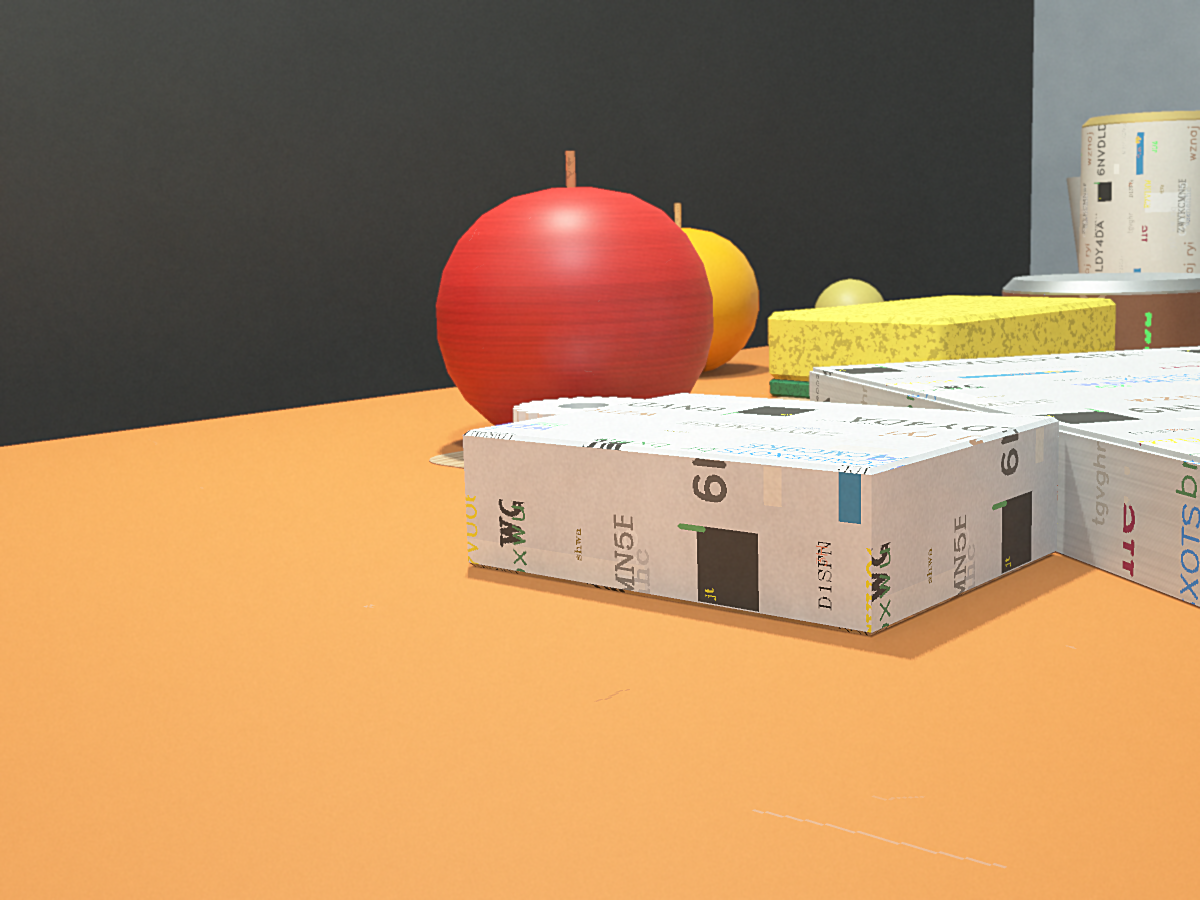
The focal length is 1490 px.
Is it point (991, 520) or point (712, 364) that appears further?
point (712, 364)

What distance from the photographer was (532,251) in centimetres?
38.9

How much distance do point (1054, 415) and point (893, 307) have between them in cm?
25.5

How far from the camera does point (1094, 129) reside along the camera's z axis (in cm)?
78.0

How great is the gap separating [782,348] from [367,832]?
38.2cm

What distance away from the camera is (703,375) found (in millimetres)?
609

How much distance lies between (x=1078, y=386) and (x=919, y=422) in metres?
0.080

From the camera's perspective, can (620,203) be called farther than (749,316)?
No

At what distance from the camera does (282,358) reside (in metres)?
0.735

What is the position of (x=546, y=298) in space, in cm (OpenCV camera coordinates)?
(-1.4, -3.9, 38.5)

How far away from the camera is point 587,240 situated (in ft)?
1.275

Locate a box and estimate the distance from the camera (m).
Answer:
[767, 503], 0.233 m

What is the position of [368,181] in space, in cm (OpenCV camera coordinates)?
(-11.9, -13.8, 76.5)

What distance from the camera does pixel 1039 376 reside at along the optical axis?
1.157 feet

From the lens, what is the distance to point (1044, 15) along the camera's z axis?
3.524m

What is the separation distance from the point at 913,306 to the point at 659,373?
0.571 feet

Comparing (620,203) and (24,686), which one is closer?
(24,686)

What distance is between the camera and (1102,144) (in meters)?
0.776
